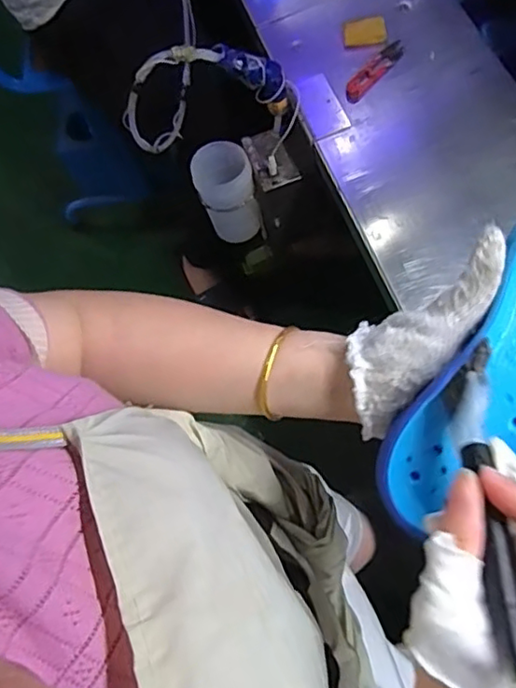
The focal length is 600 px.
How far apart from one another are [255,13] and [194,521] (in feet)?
2.283

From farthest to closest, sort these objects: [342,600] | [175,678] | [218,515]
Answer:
1. [342,600]
2. [218,515]
3. [175,678]

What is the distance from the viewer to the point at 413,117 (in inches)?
26.80

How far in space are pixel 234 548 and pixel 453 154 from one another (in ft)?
1.792

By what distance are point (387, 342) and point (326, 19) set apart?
566 millimetres

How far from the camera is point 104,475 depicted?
10.28 inches

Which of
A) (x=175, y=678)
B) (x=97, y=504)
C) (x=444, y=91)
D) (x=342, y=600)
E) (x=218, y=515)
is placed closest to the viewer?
(x=175, y=678)

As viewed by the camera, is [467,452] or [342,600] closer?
[467,452]

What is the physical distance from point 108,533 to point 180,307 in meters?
0.187

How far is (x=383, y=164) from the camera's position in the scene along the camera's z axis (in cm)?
67.8

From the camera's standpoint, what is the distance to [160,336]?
1.250 feet

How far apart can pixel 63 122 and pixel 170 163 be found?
0.235 m

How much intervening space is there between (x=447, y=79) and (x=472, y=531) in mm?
596

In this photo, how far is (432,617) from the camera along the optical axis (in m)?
0.253

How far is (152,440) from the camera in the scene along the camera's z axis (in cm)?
29.8

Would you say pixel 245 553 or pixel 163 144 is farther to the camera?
pixel 163 144

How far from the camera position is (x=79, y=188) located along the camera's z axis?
1395mm

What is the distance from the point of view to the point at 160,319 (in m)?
0.387

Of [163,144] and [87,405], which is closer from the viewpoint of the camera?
[87,405]

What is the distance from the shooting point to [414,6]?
726 mm

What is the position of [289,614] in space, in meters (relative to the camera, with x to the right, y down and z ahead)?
(0.016, 0.130, 0.296)

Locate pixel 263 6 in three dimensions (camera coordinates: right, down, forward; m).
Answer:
(0.007, -0.437, 0.749)

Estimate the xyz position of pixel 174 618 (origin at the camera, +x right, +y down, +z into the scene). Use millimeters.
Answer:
(-32, 104, 236)
